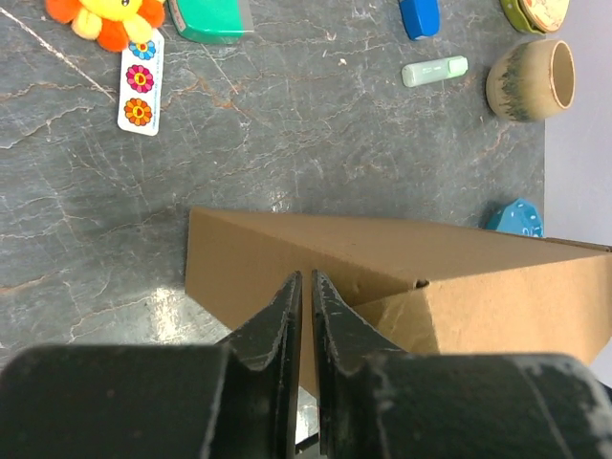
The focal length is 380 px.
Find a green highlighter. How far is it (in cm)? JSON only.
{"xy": [205, 21], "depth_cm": 24.8}
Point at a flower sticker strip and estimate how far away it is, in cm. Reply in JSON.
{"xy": [141, 59], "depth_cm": 24.0}
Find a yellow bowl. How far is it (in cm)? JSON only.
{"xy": [514, 14], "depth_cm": 54.1}
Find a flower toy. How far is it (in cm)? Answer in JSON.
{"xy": [116, 23], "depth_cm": 22.2}
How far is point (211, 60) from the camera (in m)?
0.273
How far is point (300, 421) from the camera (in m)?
0.102
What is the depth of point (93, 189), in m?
0.229
